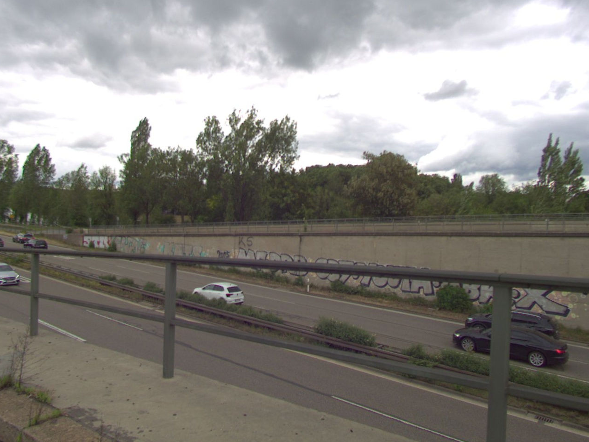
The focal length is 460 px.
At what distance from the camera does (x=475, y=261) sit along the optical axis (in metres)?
32.8

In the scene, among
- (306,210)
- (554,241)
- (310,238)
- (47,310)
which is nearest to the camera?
(47,310)

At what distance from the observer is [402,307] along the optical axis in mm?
34010

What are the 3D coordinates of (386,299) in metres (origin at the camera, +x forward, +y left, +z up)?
(36.00, -6.90, -5.75)

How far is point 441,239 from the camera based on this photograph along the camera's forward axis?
3410 centimetres

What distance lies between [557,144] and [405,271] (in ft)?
55.8

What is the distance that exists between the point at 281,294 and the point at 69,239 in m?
45.7

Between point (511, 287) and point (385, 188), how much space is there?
55.3 ft

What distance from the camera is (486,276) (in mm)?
32370

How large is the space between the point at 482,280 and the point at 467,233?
10.5 feet

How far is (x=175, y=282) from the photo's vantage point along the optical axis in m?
40.6

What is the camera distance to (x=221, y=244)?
1859 inches

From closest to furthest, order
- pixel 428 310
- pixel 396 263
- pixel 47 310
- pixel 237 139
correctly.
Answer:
1. pixel 47 310
2. pixel 428 310
3. pixel 396 263
4. pixel 237 139

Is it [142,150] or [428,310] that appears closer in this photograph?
[428,310]

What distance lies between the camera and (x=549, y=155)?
40125mm

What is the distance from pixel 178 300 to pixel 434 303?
1797 cm

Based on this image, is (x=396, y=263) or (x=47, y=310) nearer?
(x=47, y=310)

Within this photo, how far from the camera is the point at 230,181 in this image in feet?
200

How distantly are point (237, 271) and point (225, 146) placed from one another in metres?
32.6

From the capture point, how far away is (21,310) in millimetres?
26643

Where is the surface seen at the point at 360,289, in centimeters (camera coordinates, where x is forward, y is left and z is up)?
(3775, -518, -529)

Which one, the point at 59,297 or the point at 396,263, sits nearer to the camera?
the point at 59,297

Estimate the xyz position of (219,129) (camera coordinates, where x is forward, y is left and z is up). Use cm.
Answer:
(6653, 1096, 1290)
